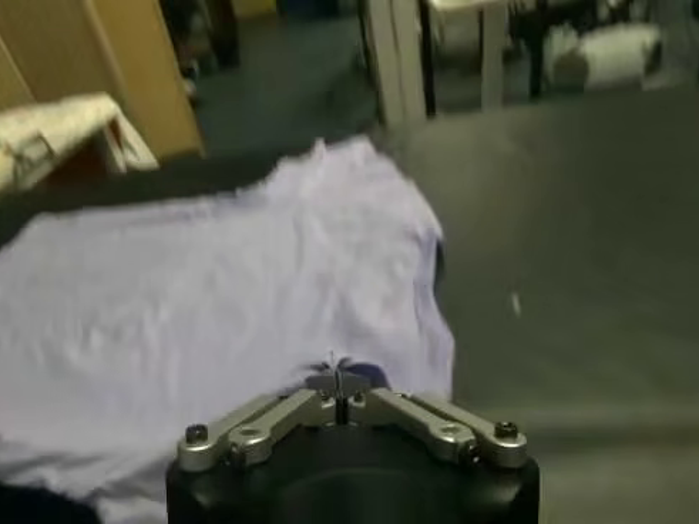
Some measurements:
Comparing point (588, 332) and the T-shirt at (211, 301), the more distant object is the T-shirt at (211, 301).
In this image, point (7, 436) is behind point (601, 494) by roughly 7 cm.
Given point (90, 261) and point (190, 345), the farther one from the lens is point (90, 261).
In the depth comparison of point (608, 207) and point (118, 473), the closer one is point (118, 473).
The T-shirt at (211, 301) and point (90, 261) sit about 22 cm from each other.
